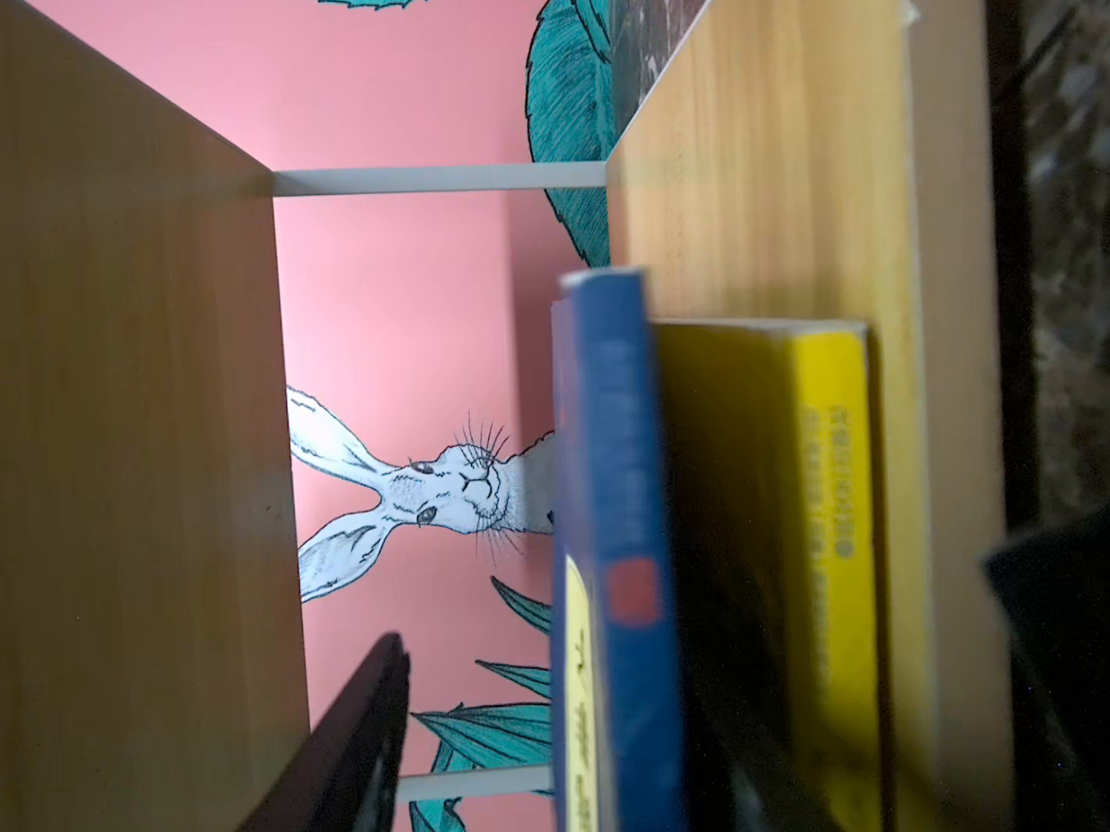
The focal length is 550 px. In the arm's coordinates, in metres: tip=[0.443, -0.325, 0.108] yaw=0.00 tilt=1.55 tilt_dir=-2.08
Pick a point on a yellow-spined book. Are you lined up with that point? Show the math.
Yellow-spined book: pixel (762, 383)
Going straight down, the gripper lands at: (533, 658)
Offset right in the picture: about -0.043 m (as if seen from straight overhead; perspective puts the point's pixel right of the landing spot)
Offset up in the picture: about 0.009 m
Picture right, in the arm's axes = (cos(yaw), sin(yaw)) = (cos(0.00), sin(0.00)) = (1.000, 0.000)
Picture up, in the arm's axes = (-sin(yaw), cos(yaw)) = (0.000, 1.000)
Move = offset right * picture right + offset up * picture up = -0.043 * (1.000, 0.000) + 0.009 * (0.000, 1.000) = (-0.043, 0.009) m
Goal = tip + move = (0.443, -0.325) + (-0.043, 0.009) = (0.400, -0.316) m
Distance to move = sqrt((-0.043)^2 + 0.009^2) = 0.044 m
Lined up (within 0.02 m)? 0.044 >= 0.02, so no
